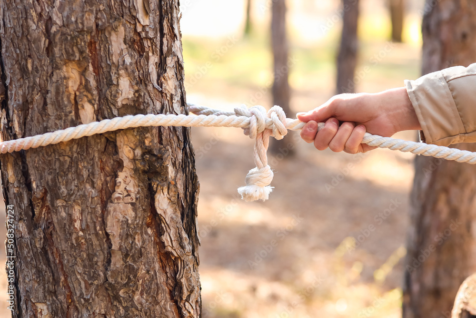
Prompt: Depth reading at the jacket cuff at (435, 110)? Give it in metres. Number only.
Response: 0.754

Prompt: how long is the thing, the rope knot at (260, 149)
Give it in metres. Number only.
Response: 0.122

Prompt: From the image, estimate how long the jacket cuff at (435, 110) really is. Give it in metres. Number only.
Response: 0.101

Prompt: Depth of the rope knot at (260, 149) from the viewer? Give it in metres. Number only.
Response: 0.732

